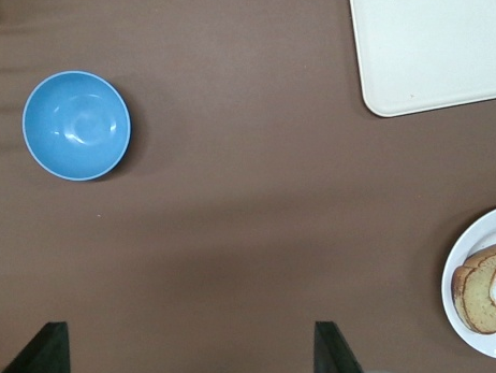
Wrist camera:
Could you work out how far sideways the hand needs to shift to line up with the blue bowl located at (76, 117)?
179 millimeters to the left
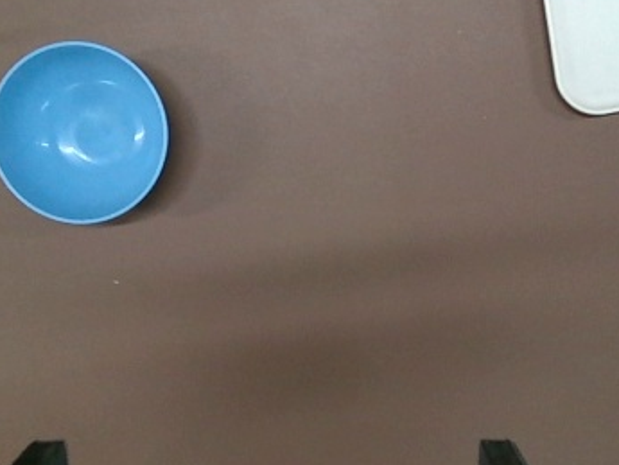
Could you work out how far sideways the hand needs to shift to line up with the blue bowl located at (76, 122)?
184 millimeters to the left
